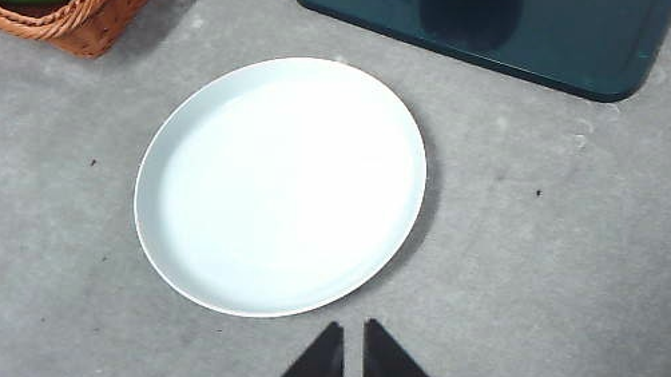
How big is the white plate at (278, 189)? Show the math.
Real size ≈ 18.5 cm
Edges: (178, 289), (383, 84)
Apparent size = √((383 - 178)² + (289 - 84)²) = 290 px
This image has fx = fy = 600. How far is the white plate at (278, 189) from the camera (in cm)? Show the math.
Distance = focal length · real size / apparent size = 600 · 18.5 / 290 = 38.3 cm
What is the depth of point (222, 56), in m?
0.455
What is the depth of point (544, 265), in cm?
34.6
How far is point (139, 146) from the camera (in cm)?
42.5
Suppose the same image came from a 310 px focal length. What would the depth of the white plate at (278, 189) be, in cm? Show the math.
Distance = focal length · real size / apparent size = 310 · 18.5 / 290 = 19.8 cm
